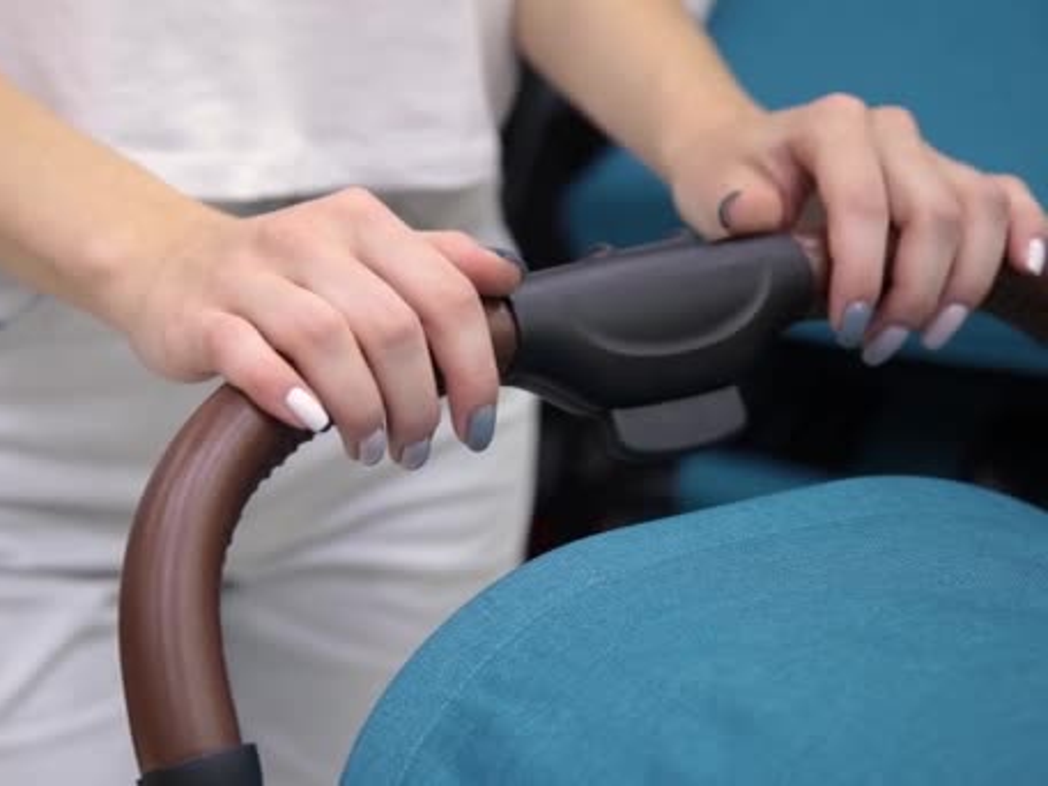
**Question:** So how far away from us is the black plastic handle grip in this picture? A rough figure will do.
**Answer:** The picture puts the black plastic handle grip at a depth of 76 cm.

